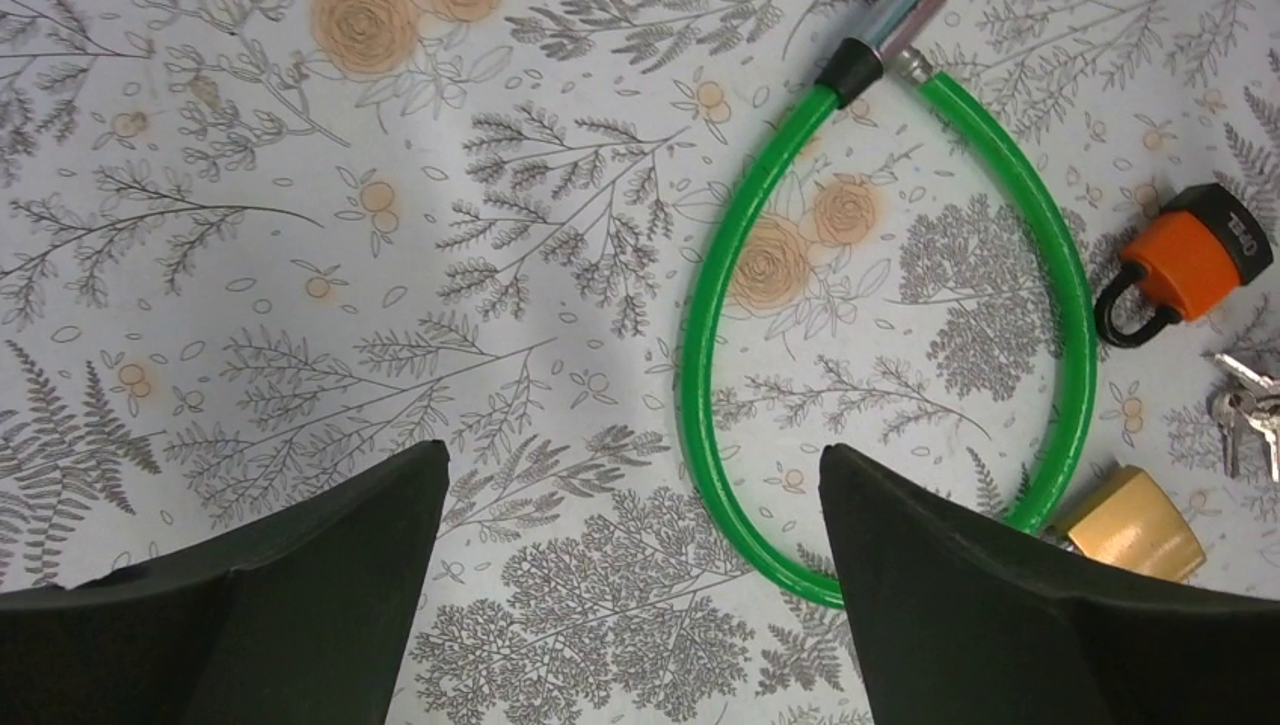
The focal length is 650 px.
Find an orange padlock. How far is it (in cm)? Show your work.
Pixel: (1202, 252)
Edges: (1145, 231), (1203, 313)
Apparent size = sqrt((1203 - 1145)^2 + (313 - 231)^2) = 100 px
Actual size ≈ 4.3 cm
Depth = focal length * actual size / apparent size = 650 * 4.3 / 100 = 27.9 cm
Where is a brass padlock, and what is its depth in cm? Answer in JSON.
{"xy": [1126, 527], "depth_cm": 28.3}
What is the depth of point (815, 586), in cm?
27.6
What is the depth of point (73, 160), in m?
0.24
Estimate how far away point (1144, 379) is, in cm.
29.5
